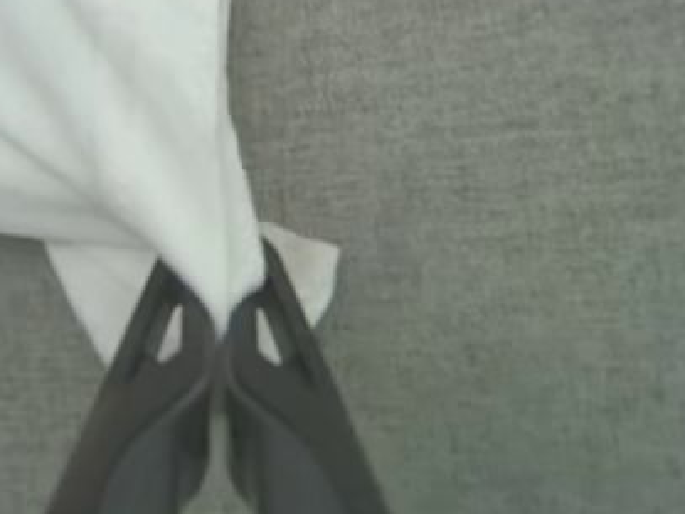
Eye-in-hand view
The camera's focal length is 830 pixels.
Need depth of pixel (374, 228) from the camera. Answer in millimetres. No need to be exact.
roughly 131 mm
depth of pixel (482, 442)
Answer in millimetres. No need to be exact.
roughly 131 mm
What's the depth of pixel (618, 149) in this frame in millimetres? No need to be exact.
roughly 128 mm
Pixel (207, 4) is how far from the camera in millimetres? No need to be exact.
roughly 114 mm
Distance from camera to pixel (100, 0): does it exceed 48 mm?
yep
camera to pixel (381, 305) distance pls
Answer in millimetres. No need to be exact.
roughly 132 mm
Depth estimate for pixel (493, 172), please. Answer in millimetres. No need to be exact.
roughly 130 mm
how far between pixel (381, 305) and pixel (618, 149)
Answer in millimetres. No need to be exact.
roughly 41 mm
